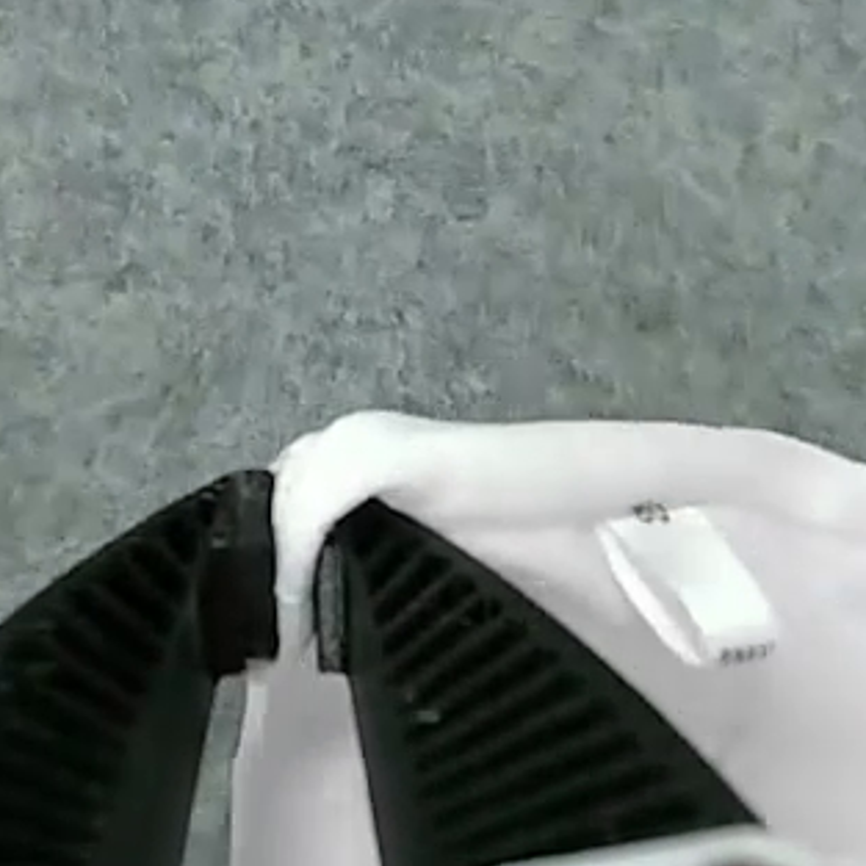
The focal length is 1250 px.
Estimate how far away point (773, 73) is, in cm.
22.1
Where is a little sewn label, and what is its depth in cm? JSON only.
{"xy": [687, 582], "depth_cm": 14.9}
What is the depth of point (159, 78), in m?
0.199
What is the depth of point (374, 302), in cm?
18.7
